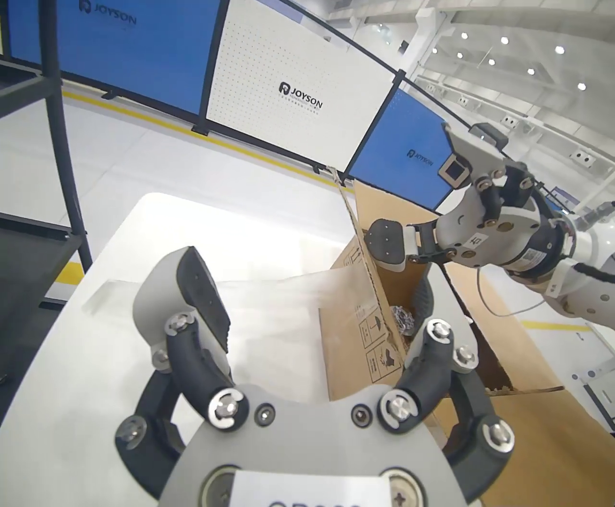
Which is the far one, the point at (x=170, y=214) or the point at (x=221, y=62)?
The point at (x=221, y=62)
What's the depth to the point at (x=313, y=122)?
~2.18 meters
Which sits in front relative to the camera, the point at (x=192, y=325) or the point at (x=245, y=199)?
The point at (x=192, y=325)
